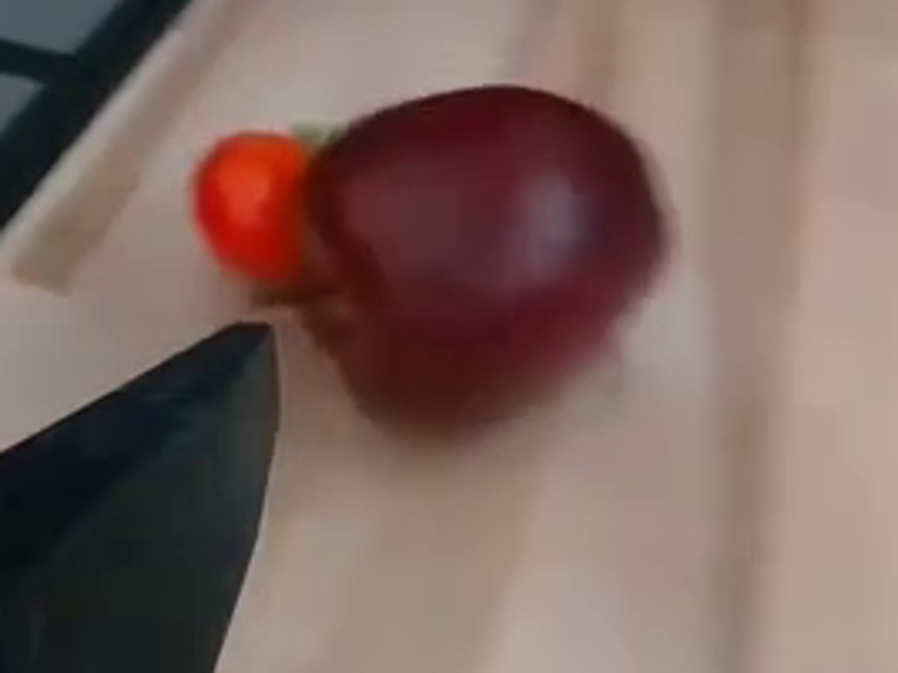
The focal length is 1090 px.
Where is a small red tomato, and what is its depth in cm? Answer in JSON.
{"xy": [249, 175], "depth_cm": 23.7}
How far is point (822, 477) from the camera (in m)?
0.227
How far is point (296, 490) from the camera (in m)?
0.218
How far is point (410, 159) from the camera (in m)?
0.199
